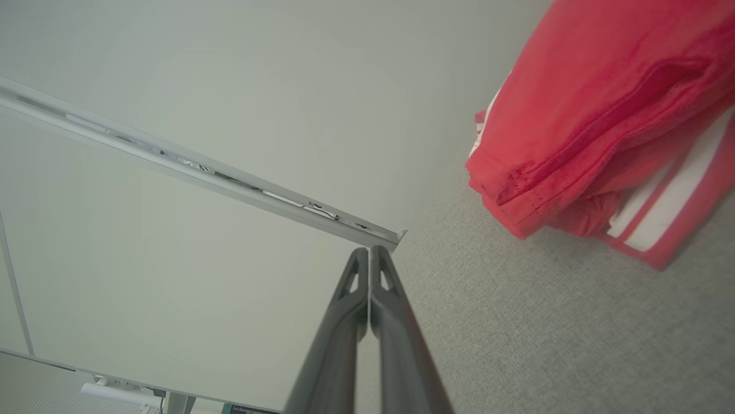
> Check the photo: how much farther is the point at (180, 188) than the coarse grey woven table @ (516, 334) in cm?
Close to 50.9 centimeters.
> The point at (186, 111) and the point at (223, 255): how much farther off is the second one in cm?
19.7 centimeters farther.
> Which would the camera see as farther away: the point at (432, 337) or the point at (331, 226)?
I'd go with the point at (331, 226).
